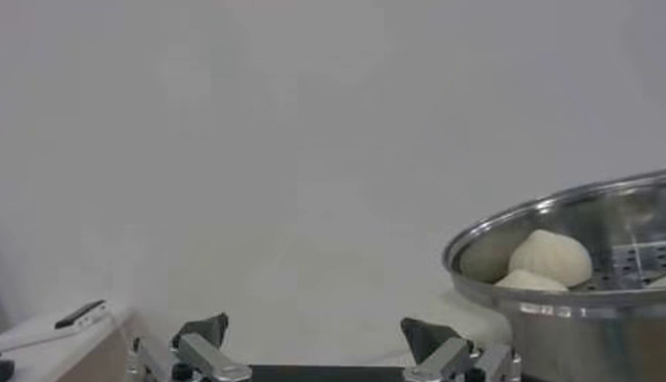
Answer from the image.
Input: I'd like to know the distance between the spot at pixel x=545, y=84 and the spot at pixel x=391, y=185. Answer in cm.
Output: 25.9 cm or so.
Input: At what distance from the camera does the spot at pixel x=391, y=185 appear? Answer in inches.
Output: The spot at pixel x=391, y=185 sits about 27.1 in away.
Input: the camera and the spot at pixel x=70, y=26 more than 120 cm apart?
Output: no
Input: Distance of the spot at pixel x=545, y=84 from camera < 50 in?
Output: yes
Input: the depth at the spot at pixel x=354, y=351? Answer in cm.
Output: The camera is 71.4 cm from the spot at pixel x=354, y=351.
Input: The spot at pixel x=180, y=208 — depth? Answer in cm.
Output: 69.3 cm.
